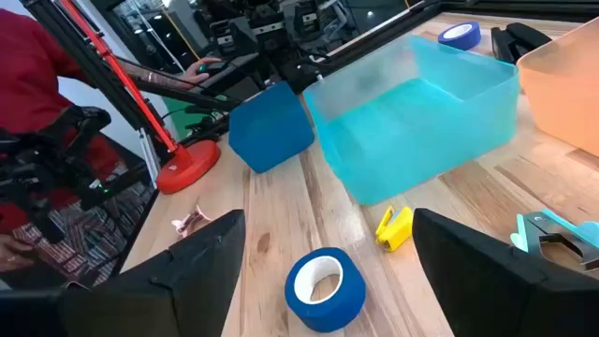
Find how much deeper the spot at pixel (244, 146) is than the spot at pixel (502, 192) in this image.
A. 12.0 cm B. 7.2 cm C. 19.8 cm D. 32.8 cm
C
